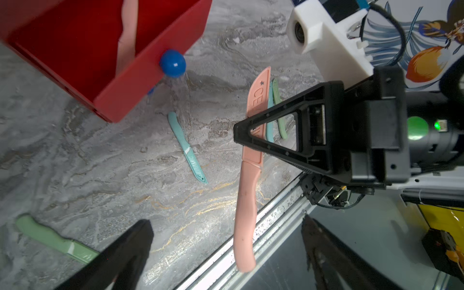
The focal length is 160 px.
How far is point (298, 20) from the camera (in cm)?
16.3
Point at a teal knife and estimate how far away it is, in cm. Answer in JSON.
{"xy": [174, 125], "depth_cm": 36.1}
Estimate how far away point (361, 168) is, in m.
0.117
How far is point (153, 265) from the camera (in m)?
0.306
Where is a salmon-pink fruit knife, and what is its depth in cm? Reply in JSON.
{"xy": [258, 95], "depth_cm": 17.0}
